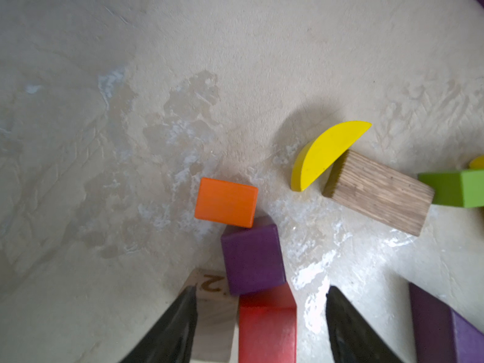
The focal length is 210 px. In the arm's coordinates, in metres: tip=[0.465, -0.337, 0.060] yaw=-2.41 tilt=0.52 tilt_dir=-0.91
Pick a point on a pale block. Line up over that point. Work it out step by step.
Pale block: pixel (211, 305)
Where the gripper would land: (262, 291)
Error right in the picture ≈ -0.023 m
Error up in the picture ≈ -0.005 m
Picture right, in the arm's axes = (cos(yaw), sin(yaw)) = (cos(-2.41), sin(-2.41)) = (-0.744, -0.668)
Picture up, in the arm's axes = (-sin(yaw), cos(yaw)) = (0.668, -0.744)
Move = error right × picture right + error up × picture up = -0.023 × (-0.744, -0.668) + (-0.005) × (0.668, -0.744) = (0.014, 0.019) m
Goal = tip + move = (0.465, -0.337) + (0.014, 0.019) = (0.479, -0.318) m
Length of the move = √(0.014² + 0.019²) = 0.024 m
Lined up before the move (within 0.02 m)? 0.024 ≥ 0.02, so no
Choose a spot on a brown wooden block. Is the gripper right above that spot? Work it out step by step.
Brown wooden block: pixel (379, 193)
Where the gripper would land: (262, 291)
Error right in the picture ≈ 0.068 m
Error up in the picture ≈ 0.043 m
Picture right, in the arm's axes = (cos(yaw), sin(yaw)) = (cos(-2.41), sin(-2.41)) = (-0.744, -0.668)
Picture up, in the arm's axes = (-sin(yaw), cos(yaw)) = (0.668, -0.744)
Move = error right × picture right + error up × picture up = 0.068 × (-0.744, -0.668) + 0.043 × (0.668, -0.744) = (-0.022, -0.077) m
Goal = tip + move = (0.465, -0.337) + (-0.022, -0.077) = (0.443, -0.414) m
Length of the move = √((-0.022)² + (-0.077)²) = 0.080 m
Lined up (within 0.02 m)? 0.080 ≥ 0.02, so no
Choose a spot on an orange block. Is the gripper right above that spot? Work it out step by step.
Orange block: pixel (226, 202)
Where the gripper would land: (262, 291)
Error right in the picture ≈ -0.017 m
Error up in the picture ≈ 0.039 m
Picture right, in the arm's axes = (cos(yaw), sin(yaw)) = (cos(-2.41), sin(-2.41)) = (-0.744, -0.668)
Picture up, in the arm's axes = (-sin(yaw), cos(yaw)) = (0.668, -0.744)
Move = error right × picture right + error up × picture up = -0.017 × (-0.744, -0.668) + 0.039 × (0.668, -0.744) = (0.039, -0.018) m
Goal = tip + move = (0.465, -0.337) + (0.039, -0.018) = (0.504, -0.355) m
Length of the move = √(0.039² + (-0.018)²) = 0.043 m
Lined up (within 0.02 m)? 0.043 ≥ 0.02, so no
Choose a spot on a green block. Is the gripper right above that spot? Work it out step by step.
Green block: pixel (468, 188)
Where the gripper would land: (262, 291)
Error right in the picture ≈ 0.111 m
Error up in the picture ≈ 0.046 m
Picture right, in the arm's axes = (cos(yaw), sin(yaw)) = (cos(-2.41), sin(-2.41)) = (-0.744, -0.668)
Picture up, in the arm's axes = (-sin(yaw), cos(yaw)) = (0.668, -0.744)
Move = error right × picture right + error up × picture up = 0.111 × (-0.744, -0.668) + 0.046 × (0.668, -0.744) = (-0.052, -0.108) m
Goal = tip + move = (0.465, -0.337) + (-0.052, -0.108) = (0.413, -0.445) m
Length of the move = √((-0.052)² + (-0.108)²) = 0.120 m
Lined up (within 0.02 m)? 0.120 ≥ 0.02, so no
